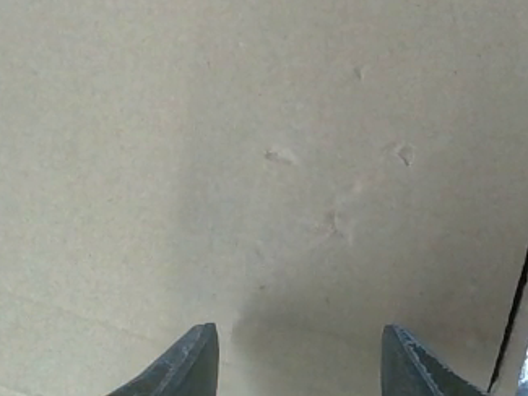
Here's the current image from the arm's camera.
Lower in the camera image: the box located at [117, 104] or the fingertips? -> the fingertips
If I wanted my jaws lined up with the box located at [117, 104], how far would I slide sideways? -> left: 4.7 centimeters
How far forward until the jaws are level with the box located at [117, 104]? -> 5.7 centimeters
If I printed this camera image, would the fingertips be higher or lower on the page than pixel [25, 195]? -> lower
